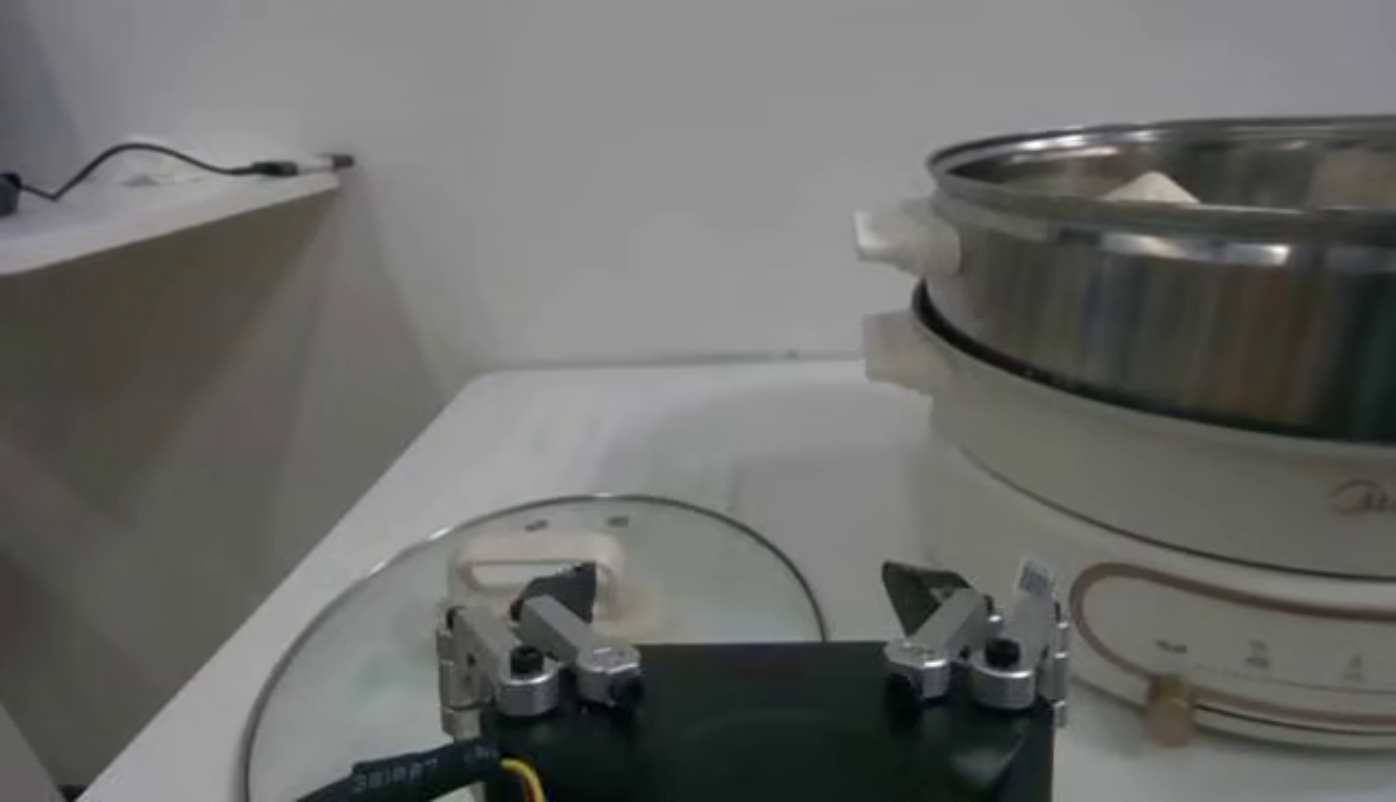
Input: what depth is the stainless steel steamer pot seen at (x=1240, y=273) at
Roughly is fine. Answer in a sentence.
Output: By my estimate, the stainless steel steamer pot seen at (x=1240, y=273) is 22 cm from the camera.
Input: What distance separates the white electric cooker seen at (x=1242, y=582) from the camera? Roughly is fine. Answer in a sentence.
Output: The white electric cooker seen at (x=1242, y=582) lies at roughly 27 cm from the camera.
